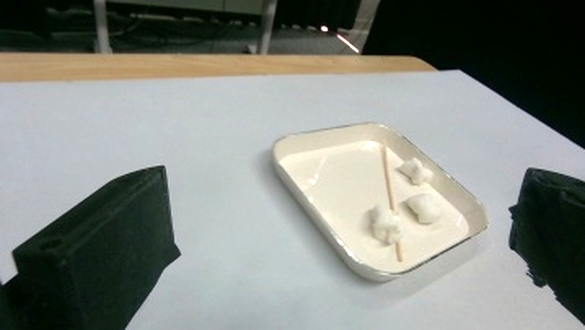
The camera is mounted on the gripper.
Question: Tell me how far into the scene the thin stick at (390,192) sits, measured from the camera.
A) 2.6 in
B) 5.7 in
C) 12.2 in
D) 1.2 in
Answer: C

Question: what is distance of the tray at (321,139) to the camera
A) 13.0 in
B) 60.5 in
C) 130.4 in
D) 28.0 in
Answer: A

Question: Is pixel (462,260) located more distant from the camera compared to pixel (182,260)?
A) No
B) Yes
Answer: B

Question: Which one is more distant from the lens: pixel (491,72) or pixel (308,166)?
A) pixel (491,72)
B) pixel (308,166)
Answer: A

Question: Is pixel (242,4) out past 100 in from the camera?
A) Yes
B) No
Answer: B

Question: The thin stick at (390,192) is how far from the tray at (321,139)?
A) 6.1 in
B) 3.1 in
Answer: B

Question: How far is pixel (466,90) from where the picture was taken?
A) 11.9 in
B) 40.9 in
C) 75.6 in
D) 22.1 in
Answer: D

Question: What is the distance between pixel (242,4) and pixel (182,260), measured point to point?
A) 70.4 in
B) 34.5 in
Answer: A

